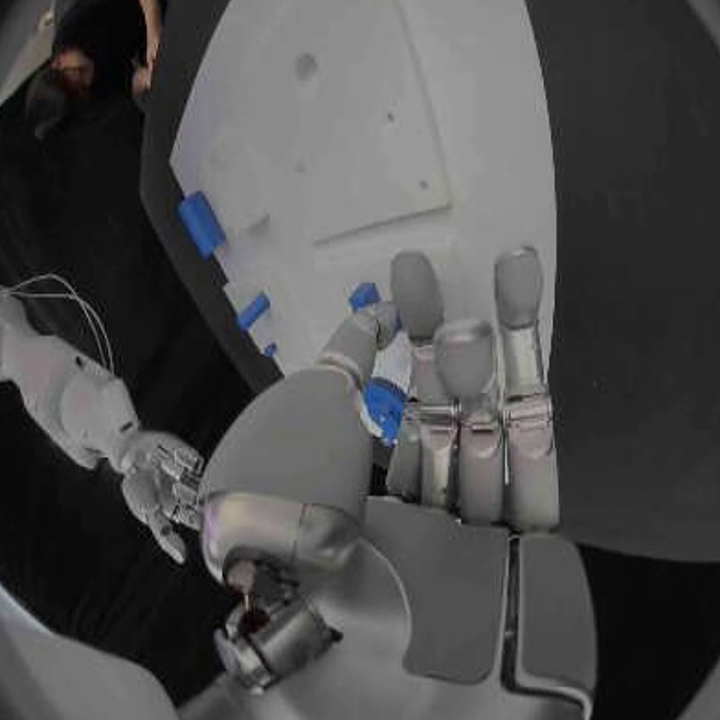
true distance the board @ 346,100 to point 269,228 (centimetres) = 13.0
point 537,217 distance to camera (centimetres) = 9.0
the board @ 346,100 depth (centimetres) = 10.0
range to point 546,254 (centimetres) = 9.7
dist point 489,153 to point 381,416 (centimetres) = 20.2
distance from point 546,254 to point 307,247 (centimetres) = 16.6
